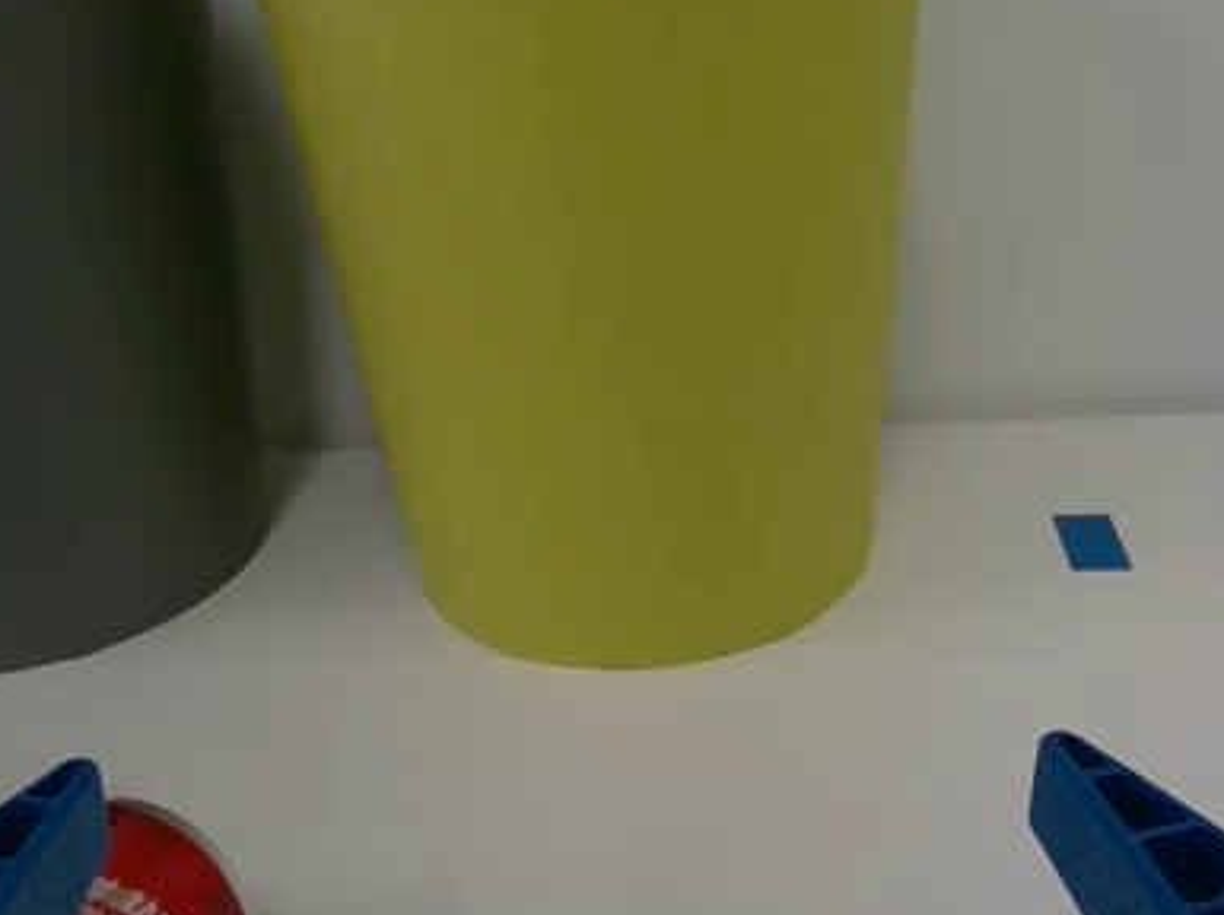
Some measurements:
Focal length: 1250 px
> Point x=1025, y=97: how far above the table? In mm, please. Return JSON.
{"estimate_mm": 131}
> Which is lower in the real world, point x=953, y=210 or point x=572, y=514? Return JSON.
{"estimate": "point x=572, y=514"}
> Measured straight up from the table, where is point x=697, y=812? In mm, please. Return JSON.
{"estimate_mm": 0}
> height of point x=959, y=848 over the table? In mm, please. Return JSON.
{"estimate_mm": 0}
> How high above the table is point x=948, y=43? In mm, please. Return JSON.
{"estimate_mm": 153}
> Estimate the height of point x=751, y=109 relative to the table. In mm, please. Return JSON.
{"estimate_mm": 165}
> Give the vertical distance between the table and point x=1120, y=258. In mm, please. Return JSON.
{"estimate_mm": 67}
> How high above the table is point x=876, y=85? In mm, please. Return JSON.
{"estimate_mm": 163}
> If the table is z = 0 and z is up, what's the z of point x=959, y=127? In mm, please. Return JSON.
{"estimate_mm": 122}
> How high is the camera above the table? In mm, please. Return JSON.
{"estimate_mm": 215}
